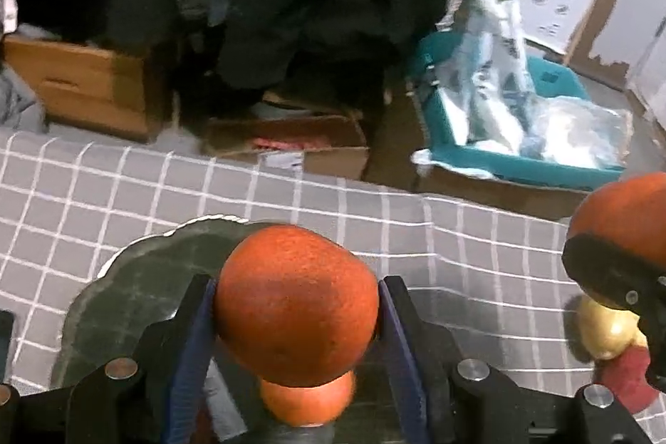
1. If I drag the larger orange at <295, 301> straight away from the red fruit at <623, 375>, which way does it move in the image, left or right?
Left.
2. Imagine walking toward the camera from a point far beyond both objects along its line of sight. Which would you reach first, the red fruit at <623, 375> or the larger orange at <295, 301>?
The red fruit.
3. Exchanging the larger orange at <295, 301> with the red fruit at <623, 375>, does the larger orange at <295, 301> travel toward the image's right or left side?
Right.
